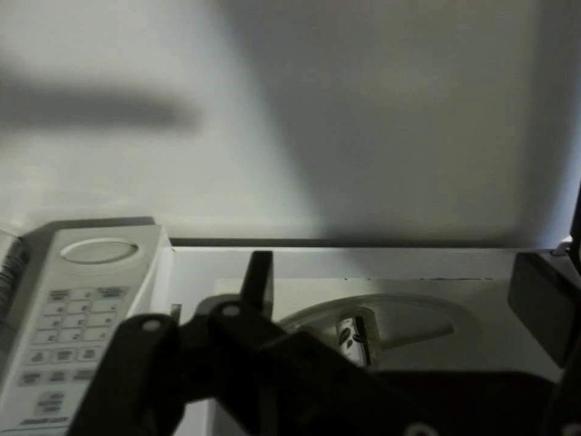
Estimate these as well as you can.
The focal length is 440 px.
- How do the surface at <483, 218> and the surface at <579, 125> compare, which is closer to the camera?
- The surface at <579, 125>.
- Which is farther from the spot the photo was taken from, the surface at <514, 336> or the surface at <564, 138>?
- The surface at <514, 336>.
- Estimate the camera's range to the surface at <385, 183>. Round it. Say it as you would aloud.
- Forty centimetres.
